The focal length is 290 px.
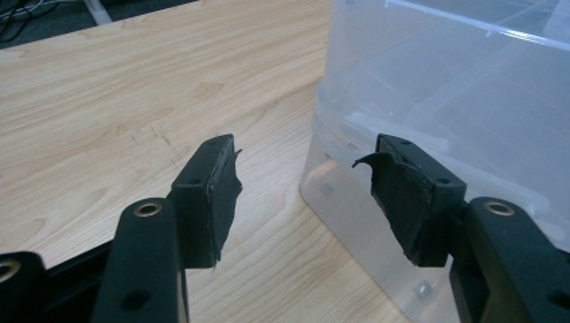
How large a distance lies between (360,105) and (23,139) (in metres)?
0.319

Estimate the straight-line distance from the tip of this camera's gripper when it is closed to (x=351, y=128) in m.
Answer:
0.091

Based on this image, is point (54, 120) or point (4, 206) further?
point (54, 120)

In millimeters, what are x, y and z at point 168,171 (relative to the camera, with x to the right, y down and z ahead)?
(-112, 10, 280)

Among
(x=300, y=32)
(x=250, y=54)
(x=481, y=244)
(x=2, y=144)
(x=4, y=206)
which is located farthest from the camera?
(x=300, y=32)

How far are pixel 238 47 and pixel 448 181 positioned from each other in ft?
1.224

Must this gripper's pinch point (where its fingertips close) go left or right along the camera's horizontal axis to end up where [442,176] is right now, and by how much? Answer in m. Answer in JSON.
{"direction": "right", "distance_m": 0.040}

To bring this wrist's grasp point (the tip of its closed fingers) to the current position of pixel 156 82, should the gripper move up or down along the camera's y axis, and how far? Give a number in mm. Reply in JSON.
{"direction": "up", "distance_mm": 89}

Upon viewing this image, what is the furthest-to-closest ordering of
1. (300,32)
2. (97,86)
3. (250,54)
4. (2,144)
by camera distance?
(300,32)
(250,54)
(97,86)
(2,144)

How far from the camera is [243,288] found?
0.754 feet

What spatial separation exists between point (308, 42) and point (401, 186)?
0.379 metres

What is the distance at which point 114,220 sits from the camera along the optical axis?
24.8cm

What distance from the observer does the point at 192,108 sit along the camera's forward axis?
328 mm

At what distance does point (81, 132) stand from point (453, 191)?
1.095 feet

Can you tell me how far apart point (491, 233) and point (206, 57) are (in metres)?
0.381

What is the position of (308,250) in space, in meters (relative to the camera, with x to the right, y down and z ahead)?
(0.020, 0.077, 0.252)

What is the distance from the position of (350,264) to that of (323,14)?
400 mm

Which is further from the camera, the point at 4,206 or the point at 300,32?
the point at 300,32

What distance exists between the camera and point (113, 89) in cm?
33.1

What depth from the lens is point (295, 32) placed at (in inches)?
17.15

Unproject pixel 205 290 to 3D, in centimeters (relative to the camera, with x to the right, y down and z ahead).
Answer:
(-6.2, 10.0, 22.6)

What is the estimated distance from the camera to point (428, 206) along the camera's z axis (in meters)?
0.079

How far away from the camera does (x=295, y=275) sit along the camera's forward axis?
0.786 feet

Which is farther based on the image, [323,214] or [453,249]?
[323,214]

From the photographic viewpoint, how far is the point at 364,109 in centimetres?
18.1

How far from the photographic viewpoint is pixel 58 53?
35.3 centimetres

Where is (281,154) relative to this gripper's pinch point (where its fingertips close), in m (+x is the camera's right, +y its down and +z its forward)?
(-0.008, -0.003, 0.199)
